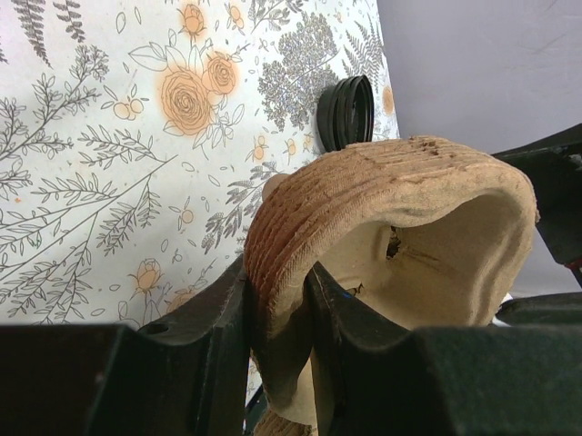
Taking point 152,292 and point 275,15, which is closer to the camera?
point 152,292

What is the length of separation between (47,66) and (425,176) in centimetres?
18.2

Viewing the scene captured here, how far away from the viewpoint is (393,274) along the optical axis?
17.4 centimetres

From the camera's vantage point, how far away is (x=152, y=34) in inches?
8.49

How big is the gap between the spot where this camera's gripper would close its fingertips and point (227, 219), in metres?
0.132

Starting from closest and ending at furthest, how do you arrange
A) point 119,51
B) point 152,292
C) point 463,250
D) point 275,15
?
point 463,250 → point 119,51 → point 152,292 → point 275,15

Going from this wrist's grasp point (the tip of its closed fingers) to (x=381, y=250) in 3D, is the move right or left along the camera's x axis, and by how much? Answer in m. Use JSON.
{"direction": "right", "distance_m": 0.048}

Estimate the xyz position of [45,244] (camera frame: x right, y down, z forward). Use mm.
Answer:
(-118, 12, 174)

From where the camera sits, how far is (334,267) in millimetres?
160

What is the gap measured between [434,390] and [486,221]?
118mm

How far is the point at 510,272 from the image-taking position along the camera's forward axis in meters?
0.137

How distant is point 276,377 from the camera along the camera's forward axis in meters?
0.117

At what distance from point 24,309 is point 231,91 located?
193mm

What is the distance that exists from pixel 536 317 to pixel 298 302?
105 mm

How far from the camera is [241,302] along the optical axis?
0.317 feet

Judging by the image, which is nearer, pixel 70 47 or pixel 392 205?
pixel 392 205

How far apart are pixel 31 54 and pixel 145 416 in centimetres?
19.1

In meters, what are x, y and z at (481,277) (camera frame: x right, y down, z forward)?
(0.078, 0.022, 0.140)

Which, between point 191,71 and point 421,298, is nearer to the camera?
point 421,298

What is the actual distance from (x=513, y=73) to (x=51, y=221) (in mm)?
564

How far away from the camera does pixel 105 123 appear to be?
195 mm

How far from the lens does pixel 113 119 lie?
19.9 centimetres

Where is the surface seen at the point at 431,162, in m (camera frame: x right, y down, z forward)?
(0.043, -0.017, 0.105)

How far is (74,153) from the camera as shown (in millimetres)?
183

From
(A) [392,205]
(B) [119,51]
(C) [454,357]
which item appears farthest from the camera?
(B) [119,51]

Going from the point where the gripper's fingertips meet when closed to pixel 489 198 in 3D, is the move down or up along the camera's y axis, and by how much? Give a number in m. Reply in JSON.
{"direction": "up", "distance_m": 0.026}

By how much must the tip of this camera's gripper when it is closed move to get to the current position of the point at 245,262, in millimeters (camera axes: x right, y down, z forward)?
(-11, -4, -30)
